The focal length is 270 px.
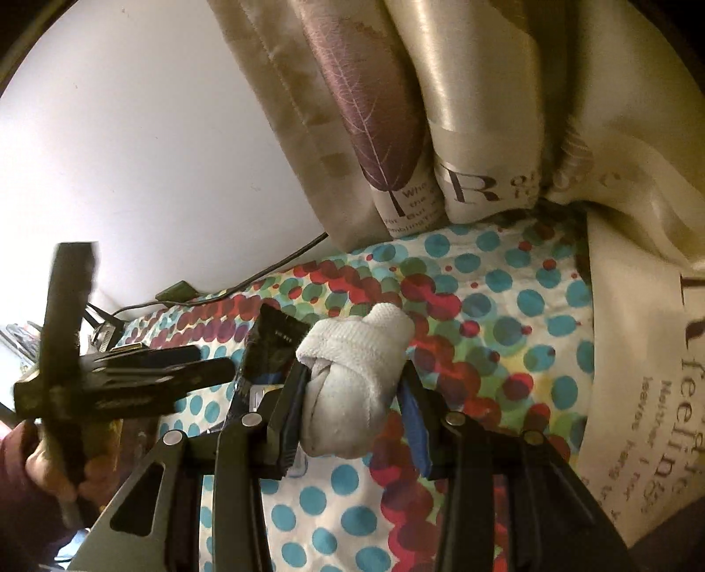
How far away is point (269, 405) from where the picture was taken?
0.09m

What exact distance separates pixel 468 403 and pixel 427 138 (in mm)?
185

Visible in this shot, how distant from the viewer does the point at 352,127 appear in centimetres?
15.2

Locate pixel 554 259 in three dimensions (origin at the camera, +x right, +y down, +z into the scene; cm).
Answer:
(17.7, -3.5, 18.7)

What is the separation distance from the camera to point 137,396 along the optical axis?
3.95 inches

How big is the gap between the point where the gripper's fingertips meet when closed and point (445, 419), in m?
0.06

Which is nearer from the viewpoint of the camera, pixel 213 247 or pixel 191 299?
pixel 213 247

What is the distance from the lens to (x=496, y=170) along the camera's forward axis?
0.437 feet

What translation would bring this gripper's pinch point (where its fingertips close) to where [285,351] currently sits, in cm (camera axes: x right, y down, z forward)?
(-6.0, 1.1, 10.6)

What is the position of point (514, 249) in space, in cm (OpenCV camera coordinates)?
(14.8, -4.5, 21.1)

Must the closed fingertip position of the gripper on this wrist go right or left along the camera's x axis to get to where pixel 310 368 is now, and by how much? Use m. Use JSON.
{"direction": "left", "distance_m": 0.018}

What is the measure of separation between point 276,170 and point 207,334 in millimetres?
219

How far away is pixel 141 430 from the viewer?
0.23 metres

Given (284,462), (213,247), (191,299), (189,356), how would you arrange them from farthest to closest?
(191,299) → (213,247) → (189,356) → (284,462)

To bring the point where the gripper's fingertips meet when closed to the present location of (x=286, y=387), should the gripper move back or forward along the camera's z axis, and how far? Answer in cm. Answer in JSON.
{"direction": "back", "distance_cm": 3.5}

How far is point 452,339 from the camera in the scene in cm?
19.2

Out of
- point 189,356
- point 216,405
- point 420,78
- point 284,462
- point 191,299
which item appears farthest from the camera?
point 191,299

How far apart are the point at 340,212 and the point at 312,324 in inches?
4.29

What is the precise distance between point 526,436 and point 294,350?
205mm

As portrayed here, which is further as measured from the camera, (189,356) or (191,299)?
(191,299)

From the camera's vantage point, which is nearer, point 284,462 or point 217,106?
point 284,462

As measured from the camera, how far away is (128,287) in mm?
378

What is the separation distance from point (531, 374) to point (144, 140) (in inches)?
15.54

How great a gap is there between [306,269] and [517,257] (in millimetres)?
219

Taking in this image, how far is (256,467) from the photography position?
6.3cm

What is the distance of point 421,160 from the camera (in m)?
0.18

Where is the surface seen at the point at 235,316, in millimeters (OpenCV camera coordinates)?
(-139, 21, 306)
